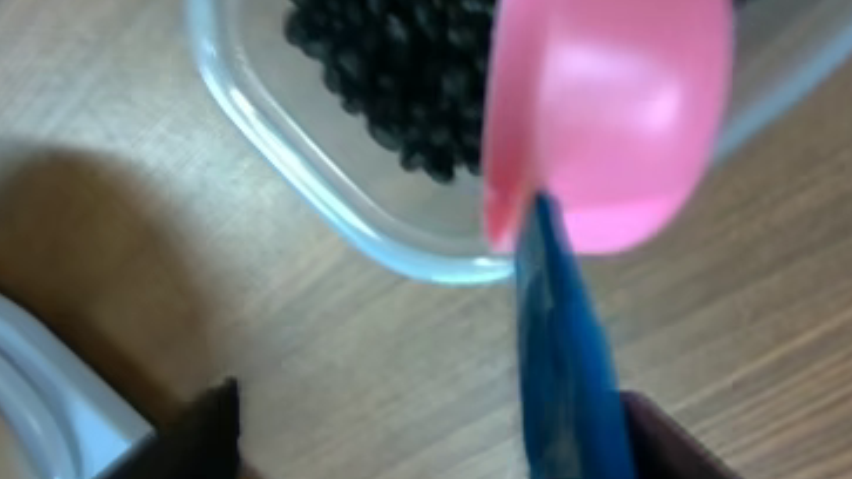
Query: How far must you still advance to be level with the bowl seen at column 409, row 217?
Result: 10.3 cm
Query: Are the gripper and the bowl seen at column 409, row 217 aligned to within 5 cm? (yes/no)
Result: yes
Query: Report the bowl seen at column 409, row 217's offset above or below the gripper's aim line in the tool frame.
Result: 2.9 cm down
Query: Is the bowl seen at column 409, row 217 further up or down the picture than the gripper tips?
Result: up
